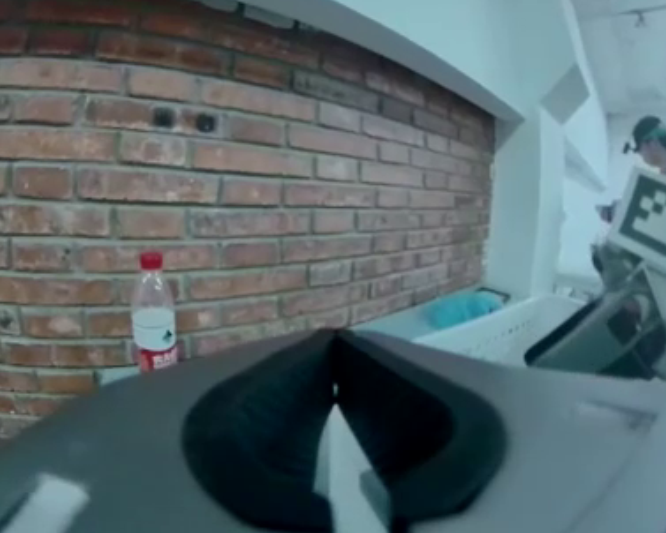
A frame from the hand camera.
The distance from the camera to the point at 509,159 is 89.4 cm.
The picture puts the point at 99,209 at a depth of 33.6 cm.
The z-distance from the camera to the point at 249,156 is 44.5 cm.
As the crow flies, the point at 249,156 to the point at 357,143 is 25.8 cm.
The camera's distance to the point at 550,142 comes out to 83.9 cm.
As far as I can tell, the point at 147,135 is 34.1 cm from the camera.
